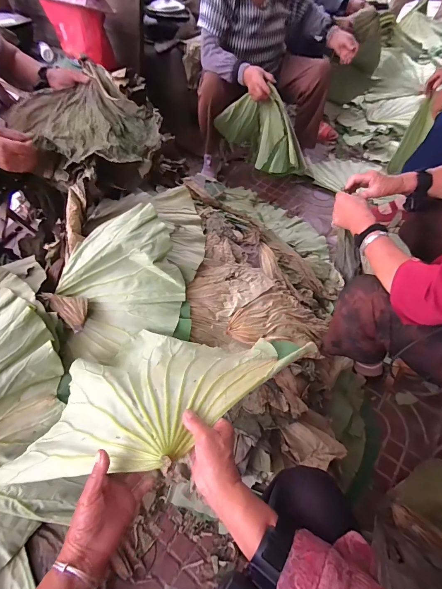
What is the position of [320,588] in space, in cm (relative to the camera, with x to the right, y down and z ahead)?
(9.5, 27.9, 26.6)

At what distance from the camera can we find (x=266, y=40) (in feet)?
4.16

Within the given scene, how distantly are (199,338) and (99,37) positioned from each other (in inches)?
52.76

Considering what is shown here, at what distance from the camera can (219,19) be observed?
1176 millimetres

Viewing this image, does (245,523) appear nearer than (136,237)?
Yes

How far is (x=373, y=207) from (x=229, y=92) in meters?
0.80

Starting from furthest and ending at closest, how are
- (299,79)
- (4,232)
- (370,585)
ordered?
1. (299,79)
2. (4,232)
3. (370,585)

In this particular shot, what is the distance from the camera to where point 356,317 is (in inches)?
23.69

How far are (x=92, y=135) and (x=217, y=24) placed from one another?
82.8cm

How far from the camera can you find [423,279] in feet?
1.70

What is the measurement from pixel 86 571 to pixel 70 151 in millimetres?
794

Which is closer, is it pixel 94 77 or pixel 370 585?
pixel 370 585

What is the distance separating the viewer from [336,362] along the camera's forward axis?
819mm

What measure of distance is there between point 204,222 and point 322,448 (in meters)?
0.62

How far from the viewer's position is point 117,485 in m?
0.39

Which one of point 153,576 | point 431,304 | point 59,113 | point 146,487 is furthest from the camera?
point 59,113

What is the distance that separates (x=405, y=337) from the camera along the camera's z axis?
597 mm

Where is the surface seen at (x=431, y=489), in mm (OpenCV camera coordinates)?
(491, 459, 675)

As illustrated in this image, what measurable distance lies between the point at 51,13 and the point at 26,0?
0.59 metres

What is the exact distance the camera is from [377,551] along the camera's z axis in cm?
58.5

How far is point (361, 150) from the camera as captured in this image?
172.5 cm

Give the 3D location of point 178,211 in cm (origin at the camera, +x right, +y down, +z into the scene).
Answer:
(-11.4, -21.6, 78.8)

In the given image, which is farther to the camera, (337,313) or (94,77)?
(94,77)
